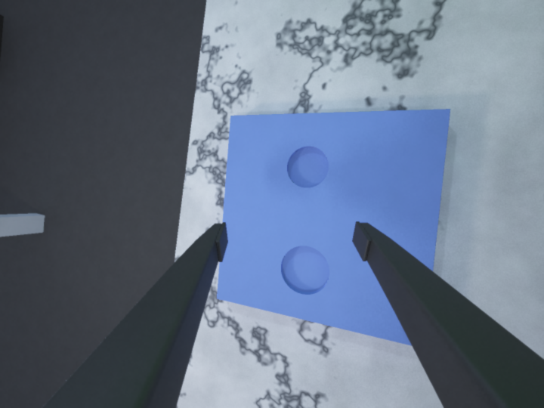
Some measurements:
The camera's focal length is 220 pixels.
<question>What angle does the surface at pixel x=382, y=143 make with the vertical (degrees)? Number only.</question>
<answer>90</answer>
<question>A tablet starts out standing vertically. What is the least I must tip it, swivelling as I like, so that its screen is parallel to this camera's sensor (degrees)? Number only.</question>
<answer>73</answer>
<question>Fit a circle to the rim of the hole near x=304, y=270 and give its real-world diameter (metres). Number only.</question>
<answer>0.043</answer>
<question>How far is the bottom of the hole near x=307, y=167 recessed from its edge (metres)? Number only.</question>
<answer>0.005</answer>
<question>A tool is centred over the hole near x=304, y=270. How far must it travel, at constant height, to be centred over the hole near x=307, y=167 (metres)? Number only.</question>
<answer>0.090</answer>
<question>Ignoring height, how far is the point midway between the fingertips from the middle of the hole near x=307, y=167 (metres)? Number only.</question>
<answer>0.047</answer>
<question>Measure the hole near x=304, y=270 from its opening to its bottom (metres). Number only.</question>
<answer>0.006</answer>
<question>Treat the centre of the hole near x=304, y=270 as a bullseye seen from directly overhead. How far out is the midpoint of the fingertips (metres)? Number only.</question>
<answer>0.043</answer>
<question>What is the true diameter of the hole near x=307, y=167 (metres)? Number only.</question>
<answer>0.036</answer>
